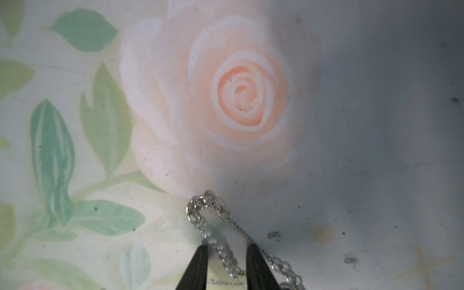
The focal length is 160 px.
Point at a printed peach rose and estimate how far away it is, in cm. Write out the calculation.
Location: (220, 68)
Opposite edges: (126, 98), (312, 98)
Apparent span = 312 − 126 = 186 px
Actual span ≈ 8.6 cm
Depth = focal length × actual span / apparent span = 160 × 8.6 / 186 = 7.4 cm
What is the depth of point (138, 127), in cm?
7.9
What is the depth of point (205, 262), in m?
0.086
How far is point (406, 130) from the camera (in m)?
0.075
